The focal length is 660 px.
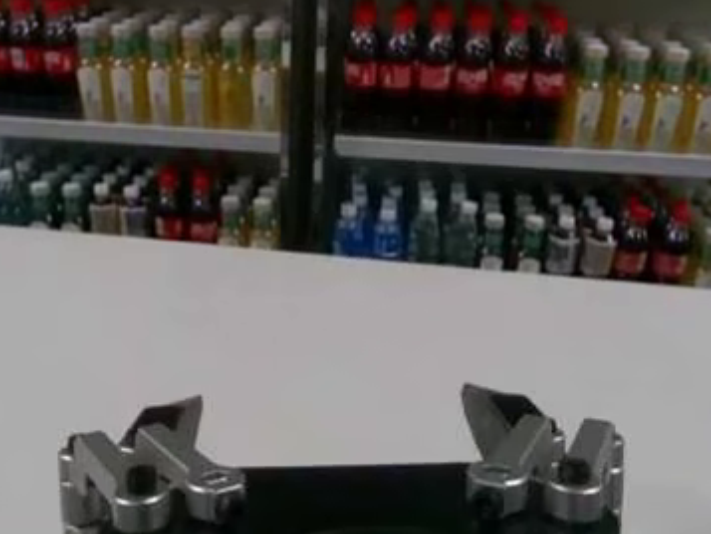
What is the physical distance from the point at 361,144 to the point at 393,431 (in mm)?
934

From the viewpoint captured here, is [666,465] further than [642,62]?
No

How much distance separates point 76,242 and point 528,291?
43.9cm

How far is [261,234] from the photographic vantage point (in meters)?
1.409

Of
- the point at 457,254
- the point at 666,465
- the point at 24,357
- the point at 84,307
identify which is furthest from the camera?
the point at 457,254

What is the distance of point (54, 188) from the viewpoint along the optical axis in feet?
4.774

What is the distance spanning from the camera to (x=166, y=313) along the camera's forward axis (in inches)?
21.16

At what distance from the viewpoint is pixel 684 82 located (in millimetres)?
1253

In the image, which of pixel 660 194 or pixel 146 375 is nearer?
pixel 146 375

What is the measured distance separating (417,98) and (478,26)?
17.3 cm

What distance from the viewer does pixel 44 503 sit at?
352mm

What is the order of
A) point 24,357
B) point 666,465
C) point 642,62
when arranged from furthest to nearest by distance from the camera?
1. point 642,62
2. point 24,357
3. point 666,465

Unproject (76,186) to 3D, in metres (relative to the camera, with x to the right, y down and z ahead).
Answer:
(-0.617, -0.178, 1.424)

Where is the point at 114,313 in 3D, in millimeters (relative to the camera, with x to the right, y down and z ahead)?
(-199, 38, 533)

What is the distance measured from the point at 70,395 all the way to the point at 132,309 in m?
0.115

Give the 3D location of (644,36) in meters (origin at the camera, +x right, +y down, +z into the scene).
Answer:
(0.589, -0.470, 1.377)

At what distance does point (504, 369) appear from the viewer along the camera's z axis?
0.493 metres

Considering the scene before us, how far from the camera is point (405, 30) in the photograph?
1.258 m

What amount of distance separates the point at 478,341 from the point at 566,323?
85mm

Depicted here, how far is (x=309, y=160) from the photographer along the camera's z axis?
49.62 inches

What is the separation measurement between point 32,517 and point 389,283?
0.350 m

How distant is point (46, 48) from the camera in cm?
130.4

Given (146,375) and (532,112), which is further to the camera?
(532,112)
